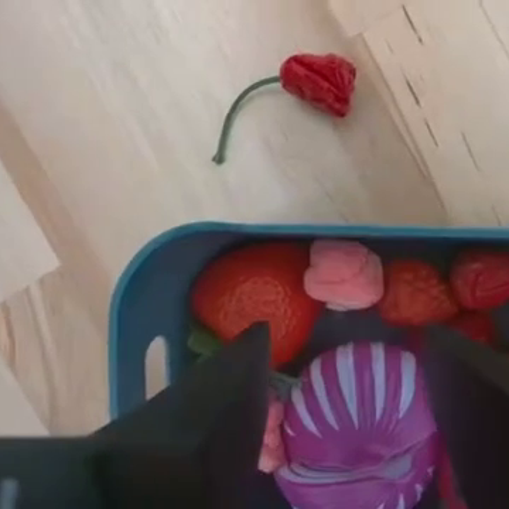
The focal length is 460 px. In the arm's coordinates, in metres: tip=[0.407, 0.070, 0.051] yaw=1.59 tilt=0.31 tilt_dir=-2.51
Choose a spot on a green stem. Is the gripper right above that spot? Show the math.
Green stem: pixel (235, 109)
Going straight down, the gripper lands at: (364, 306)
Offset right in the image ≈ -0.049 m
Offset up in the image ≈ 0.066 m
Image right, in the arm's axes = (cos(yaw), sin(yaw)) = (cos(1.59), sin(1.59)) = (-0.019, 1.000)
Image up, in the arm's axes = (-sin(yaw), cos(yaw)) = (-1.000, -0.019)
Move = offset right × image right + offset up × image up = -0.049 × (-0.019, 1.000) + 0.066 × (-1.000, -0.019) = (-0.065, -0.050) m
Goal = tip + move = (0.407, 0.070) + (-0.065, -0.050) = (0.342, 0.020) m
Length of the move = √((-0.065)² + (-0.050)²) = 0.082 m
Lined up (within 0.02 m)? 0.082 ≥ 0.02, so no
